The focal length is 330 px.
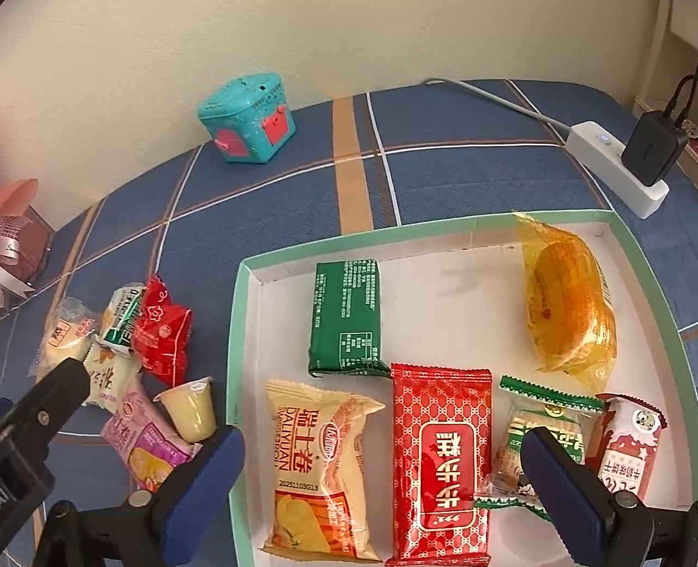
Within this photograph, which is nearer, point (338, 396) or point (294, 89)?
point (338, 396)

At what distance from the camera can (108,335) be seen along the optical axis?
0.234 m

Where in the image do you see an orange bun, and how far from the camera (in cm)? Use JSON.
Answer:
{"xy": [569, 301], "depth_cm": 15.4}

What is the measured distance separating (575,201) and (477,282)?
0.443 feet

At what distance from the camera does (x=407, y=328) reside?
0.209 m

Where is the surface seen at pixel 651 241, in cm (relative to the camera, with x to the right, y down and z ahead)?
(26.4, -5.0, 20.4)

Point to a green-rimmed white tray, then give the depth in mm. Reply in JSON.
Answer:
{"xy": [657, 297], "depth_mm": 157}

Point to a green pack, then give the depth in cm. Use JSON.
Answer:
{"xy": [346, 317], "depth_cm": 19.2}

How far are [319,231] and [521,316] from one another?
0.541ft

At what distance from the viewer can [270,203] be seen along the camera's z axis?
0.977ft

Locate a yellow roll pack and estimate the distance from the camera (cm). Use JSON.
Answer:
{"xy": [320, 463], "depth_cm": 13.8}

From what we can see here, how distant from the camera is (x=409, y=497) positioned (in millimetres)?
141

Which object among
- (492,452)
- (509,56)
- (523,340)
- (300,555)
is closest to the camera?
(300,555)

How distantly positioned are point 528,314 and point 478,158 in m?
0.170

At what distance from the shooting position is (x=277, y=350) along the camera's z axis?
0.219m

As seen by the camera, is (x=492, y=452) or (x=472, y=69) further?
(x=472, y=69)

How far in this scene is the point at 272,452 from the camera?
0.185m

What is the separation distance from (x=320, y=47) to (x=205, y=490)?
1.424ft

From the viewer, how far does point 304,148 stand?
33.8cm

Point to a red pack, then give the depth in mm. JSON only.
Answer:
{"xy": [442, 463], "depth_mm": 148}

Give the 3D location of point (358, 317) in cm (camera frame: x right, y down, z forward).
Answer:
(0.5, 2.0, 19.0)

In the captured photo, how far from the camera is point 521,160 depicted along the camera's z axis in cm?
27.1

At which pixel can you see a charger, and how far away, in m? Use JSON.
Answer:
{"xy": [629, 165], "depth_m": 0.211}
